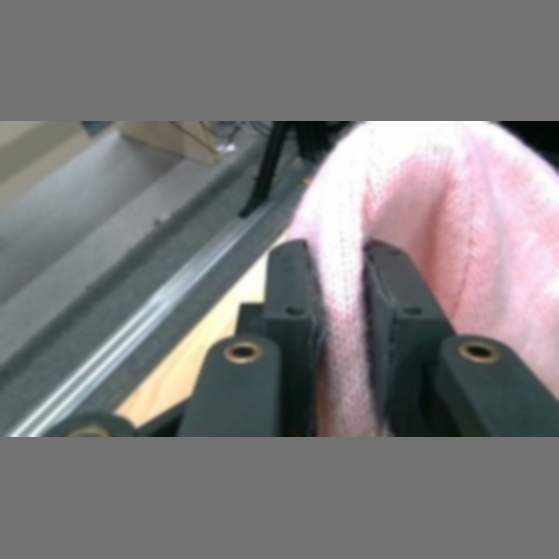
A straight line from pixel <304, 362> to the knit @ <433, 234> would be 0.07 m long.
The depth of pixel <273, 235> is 1.40 m.
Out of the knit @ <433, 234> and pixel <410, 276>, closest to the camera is pixel <410, 276>.
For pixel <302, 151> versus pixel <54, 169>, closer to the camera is pixel <54, 169>.
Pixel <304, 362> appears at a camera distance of 0.08 m.
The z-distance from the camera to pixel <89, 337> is 1.27 m.
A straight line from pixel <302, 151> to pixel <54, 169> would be 0.78 m long.
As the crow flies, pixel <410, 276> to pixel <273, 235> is 1.32 m.
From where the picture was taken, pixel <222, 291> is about 1.29 m away.
